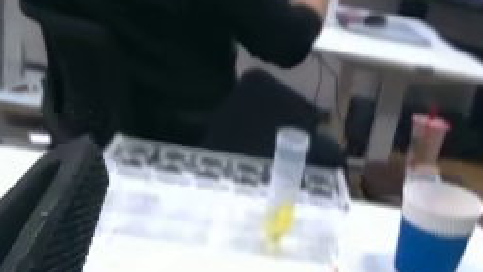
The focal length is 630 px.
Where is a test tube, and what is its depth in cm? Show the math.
Location: (291, 136)
Endpoints: (274, 244), (295, 131)
Size in the image = sqrt((295 - 274)^2 + (244 - 131)^2) = 115 px
True size: about 11.3 cm
Distance from the camera = focal length * true size / size in the image = 630 * 11.3 / 115 = 61.9 cm
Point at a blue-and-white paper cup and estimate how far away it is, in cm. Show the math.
Location: (443, 208)
Endpoints: (400, 229), (468, 239)
Size in the image = sqrt((468 - 400)^2 + (239 - 229)^2) = 69 px
True size: about 6.2 cm
Distance from the camera = focal length * true size / size in the image = 630 * 6.2 / 69 = 56.6 cm
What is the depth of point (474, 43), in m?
3.314
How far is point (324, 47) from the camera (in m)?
1.748
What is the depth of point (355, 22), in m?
2.239
